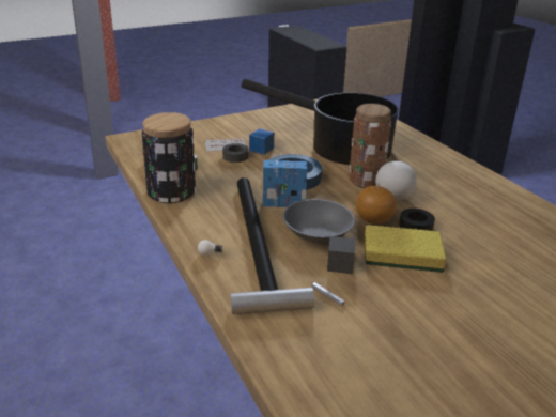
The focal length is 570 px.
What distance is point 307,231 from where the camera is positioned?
0.938m

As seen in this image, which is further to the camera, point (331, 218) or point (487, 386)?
point (331, 218)

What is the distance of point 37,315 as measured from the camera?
182.7 centimetres

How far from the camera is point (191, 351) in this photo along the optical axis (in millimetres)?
1729

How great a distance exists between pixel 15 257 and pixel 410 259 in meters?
1.705

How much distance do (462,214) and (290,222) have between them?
305 mm

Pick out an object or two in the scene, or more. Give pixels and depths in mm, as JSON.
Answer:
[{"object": "pot", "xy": [328, 128], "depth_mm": 1137}, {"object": "block", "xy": [261, 141], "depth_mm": 1173}, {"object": "jar", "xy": [169, 157], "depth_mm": 954}, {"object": "card", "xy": [221, 143], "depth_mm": 1226}]

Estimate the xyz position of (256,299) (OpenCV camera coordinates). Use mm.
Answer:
(-29, 120, 759)

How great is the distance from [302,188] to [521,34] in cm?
184.3

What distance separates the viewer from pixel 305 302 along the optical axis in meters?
0.769

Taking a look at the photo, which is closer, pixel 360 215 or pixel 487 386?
pixel 487 386

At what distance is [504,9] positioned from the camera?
2357 millimetres

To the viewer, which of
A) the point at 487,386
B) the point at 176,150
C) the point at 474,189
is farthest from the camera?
the point at 474,189

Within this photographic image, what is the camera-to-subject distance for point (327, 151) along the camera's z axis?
116.4 centimetres

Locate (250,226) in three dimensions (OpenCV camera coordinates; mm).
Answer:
(-44, 28, 910)

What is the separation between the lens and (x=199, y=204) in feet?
3.302

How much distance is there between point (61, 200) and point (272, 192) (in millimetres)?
1734

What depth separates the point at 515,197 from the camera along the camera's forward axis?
1064mm
